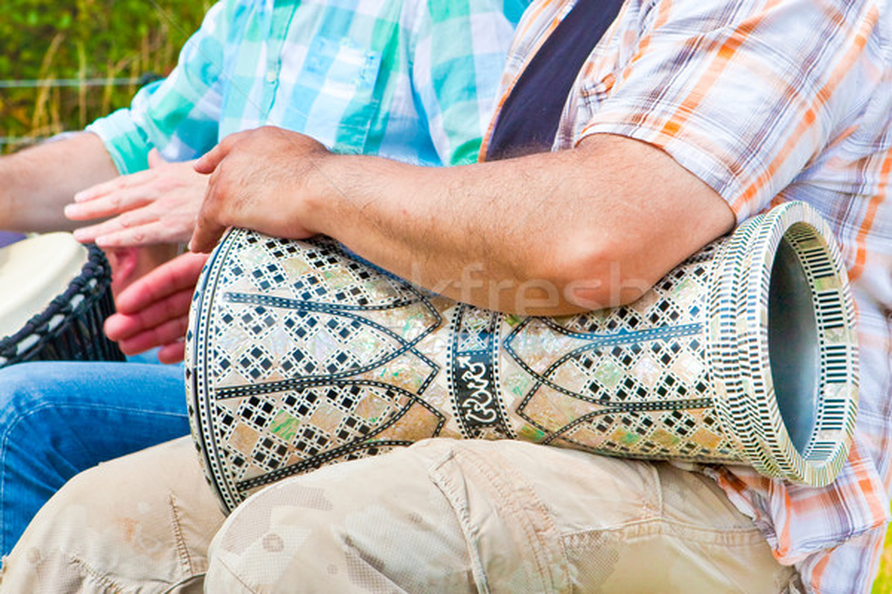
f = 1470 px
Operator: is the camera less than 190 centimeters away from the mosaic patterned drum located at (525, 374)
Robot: yes
